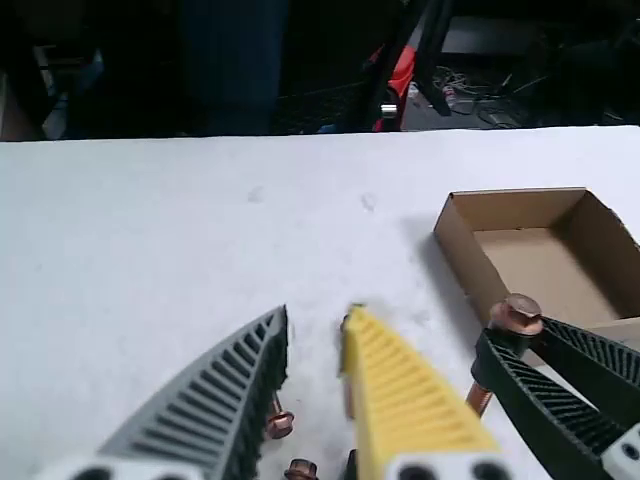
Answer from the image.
<question>please estimate depth for the spot at pixel (261, 281)
Give it in inches. A rough figure will do. Tell me briefly.</question>
<answer>15 inches or so.</answer>
<question>What's the depth to the spot at pixel (116, 313)? Give it in inches. A rough figure will do. Tell me briefly.</question>
<answer>Maybe 14 inches.</answer>
<question>hey which is further back, the spot at pixel (383, 42) or the spot at pixel (563, 104)
Tell me briefly.</question>
<answer>Farther: the spot at pixel (563, 104)</answer>
<question>From the camera's point of view, is the spot at pixel (399, 262) more than 10 inches away? (yes/no)</question>
<answer>Yes.</answer>
<question>So how far away from us is the spot at pixel (67, 181) in this picture? Give it in inches. A rough figure will do. Tell me briefly.</question>
<answer>Looks like 18 inches.</answer>
